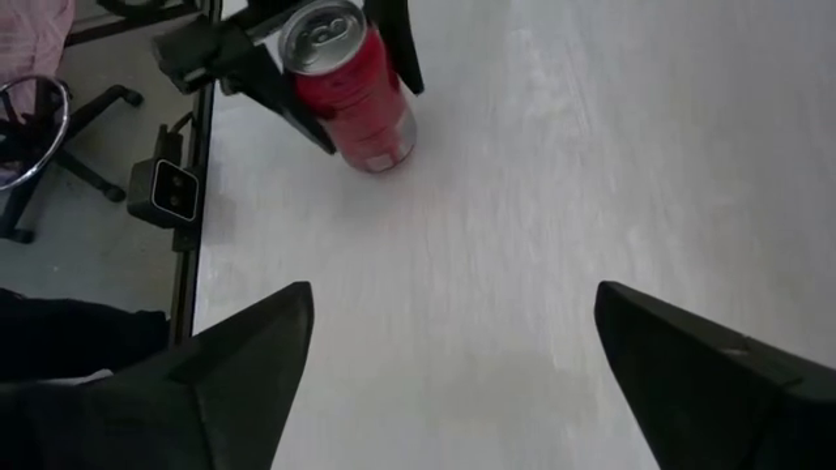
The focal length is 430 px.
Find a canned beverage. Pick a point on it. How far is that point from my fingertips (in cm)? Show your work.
Where the fingertips would meet: at (458, 308), depth: about 10.9 cm
Canned beverage: at (332, 47), depth: about 24.3 cm
Forward = object depth - fingertip depth = 24.3 - 10.9 = 13.4 cm
Right of the fingertips: about -5.9 cm
Down from the fingertips: about -12.6 cm
Straight-line distance = sqrt(forward^2 + right^2 + down^2) = sqrt(13.4^2 + (-5.9)^2 + (-12.6)^2) = 19.3 cm
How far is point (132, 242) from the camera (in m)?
1.49
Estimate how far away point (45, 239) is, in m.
1.59
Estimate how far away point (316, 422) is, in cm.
30.5
